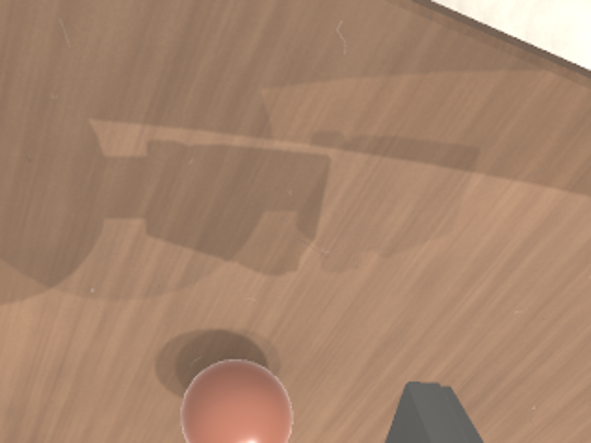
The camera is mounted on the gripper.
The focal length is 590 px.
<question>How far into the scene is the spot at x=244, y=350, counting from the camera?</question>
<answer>20.0cm</answer>
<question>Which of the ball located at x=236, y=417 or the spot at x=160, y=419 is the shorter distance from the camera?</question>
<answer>the ball located at x=236, y=417</answer>
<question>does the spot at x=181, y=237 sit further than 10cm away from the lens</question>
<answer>yes</answer>
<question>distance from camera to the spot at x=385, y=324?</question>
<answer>20.4cm</answer>
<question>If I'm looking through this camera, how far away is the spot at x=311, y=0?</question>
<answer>14.3cm</answer>
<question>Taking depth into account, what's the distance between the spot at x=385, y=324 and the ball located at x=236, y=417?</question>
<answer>6.0cm</answer>
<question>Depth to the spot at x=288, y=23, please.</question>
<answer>14.4cm</answer>
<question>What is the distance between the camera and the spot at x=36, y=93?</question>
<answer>14.0cm</answer>
